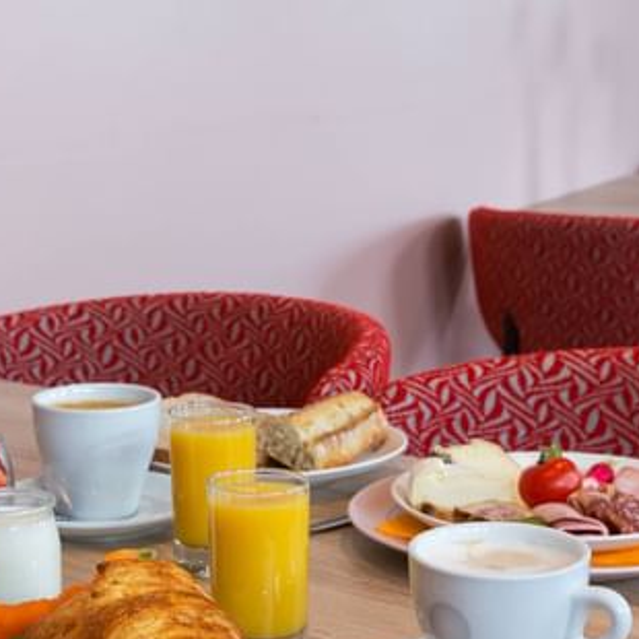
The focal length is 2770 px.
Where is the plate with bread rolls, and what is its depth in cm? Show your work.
Pixel: (310, 435)
Endpoints: (159, 433), (407, 440)
Size in the image = √((407 − 159)² + (440 − 433)²) = 248 px
True size ≈ 16.8 cm
Depth = focal length × true size ÷ size in the image = 2770 × 16.8 ÷ 248 = 187.6 cm
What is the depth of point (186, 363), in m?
2.638
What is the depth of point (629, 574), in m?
1.636
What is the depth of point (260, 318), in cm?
259.0
